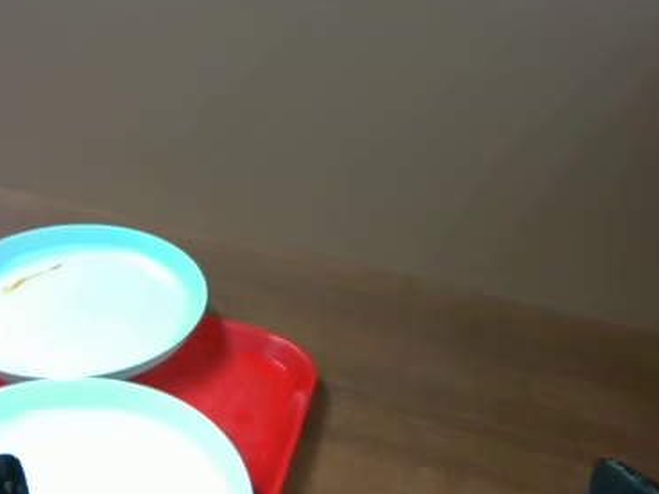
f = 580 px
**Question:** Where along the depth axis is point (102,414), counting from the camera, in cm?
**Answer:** about 33.6 cm

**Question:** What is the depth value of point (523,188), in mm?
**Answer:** about 588 mm

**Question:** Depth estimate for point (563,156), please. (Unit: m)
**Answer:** about 0.572 m

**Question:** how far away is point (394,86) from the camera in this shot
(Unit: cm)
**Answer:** about 56.1 cm

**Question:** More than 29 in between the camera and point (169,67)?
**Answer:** no

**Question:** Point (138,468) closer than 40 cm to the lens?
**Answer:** yes

